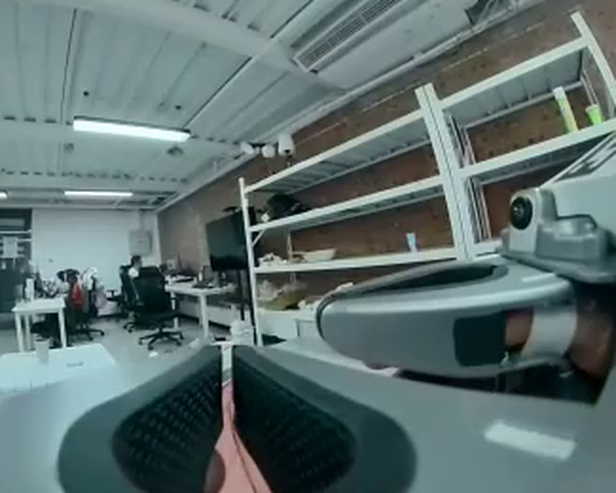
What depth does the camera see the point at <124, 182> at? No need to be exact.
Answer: Looks like 4.28 m.
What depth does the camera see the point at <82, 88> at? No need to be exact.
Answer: Looks like 1.80 m.
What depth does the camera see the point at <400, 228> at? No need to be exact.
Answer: Looks like 2.44 m.
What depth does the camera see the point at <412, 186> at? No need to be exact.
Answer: Looks like 1.73 m.
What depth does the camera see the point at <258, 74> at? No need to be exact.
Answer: Looks like 2.40 m.
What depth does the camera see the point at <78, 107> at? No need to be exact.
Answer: Looks like 2.04 m.
